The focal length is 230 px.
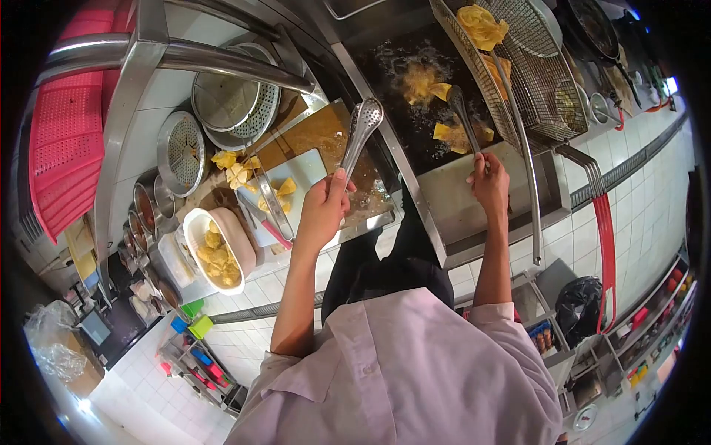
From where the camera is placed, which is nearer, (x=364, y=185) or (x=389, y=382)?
(x=389, y=382)

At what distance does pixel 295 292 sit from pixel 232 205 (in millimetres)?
417

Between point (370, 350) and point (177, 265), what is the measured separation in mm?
881

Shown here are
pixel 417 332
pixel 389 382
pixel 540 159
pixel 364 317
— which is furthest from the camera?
pixel 540 159

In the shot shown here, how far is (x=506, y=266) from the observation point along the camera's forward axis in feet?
1.18

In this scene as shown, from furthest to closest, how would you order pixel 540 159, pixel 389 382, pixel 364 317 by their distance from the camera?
pixel 540 159 → pixel 364 317 → pixel 389 382

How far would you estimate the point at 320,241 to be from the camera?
1.081ft

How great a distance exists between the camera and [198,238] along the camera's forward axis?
63.0 centimetres

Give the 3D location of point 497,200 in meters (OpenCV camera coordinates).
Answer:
(0.268, -0.042, 0.371)

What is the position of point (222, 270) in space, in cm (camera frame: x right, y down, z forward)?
(-42.7, 15.4, 62.9)

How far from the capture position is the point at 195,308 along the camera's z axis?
85.08 inches

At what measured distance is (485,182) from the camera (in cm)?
38.1

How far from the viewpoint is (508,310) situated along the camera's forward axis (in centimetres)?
33.6

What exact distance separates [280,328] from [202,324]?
3071mm

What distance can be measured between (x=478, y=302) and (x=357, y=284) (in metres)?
0.27

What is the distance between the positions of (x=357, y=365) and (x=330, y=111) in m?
0.48

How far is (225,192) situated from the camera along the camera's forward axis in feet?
1.99

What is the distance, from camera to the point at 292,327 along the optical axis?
1.139 ft

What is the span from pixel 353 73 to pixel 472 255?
0.53 meters

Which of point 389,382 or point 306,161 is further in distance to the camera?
point 306,161

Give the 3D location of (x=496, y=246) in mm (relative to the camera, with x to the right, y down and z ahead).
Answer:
(262, 44, 365)

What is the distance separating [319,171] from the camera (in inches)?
19.98

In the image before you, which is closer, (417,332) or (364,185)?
(417,332)
